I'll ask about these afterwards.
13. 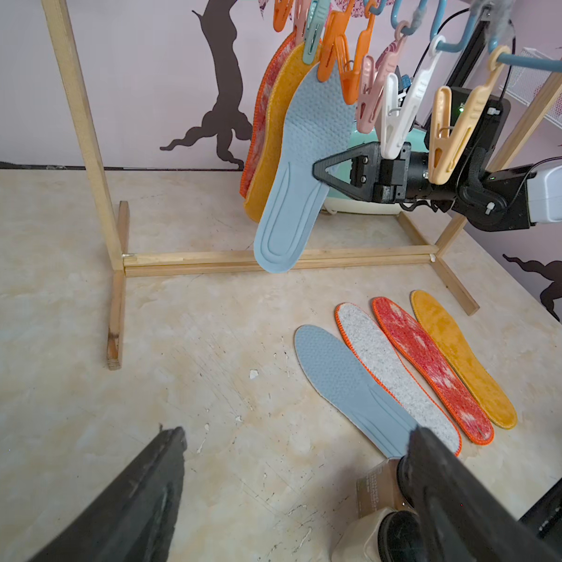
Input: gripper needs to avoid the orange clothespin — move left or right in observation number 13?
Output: left
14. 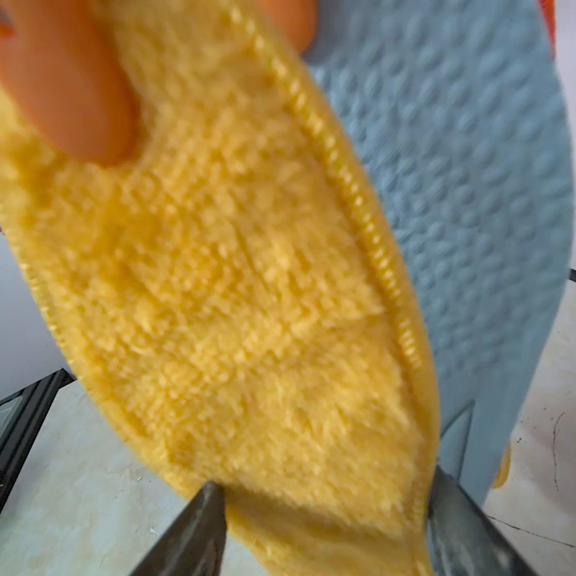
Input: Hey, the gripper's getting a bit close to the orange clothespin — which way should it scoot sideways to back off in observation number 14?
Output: right
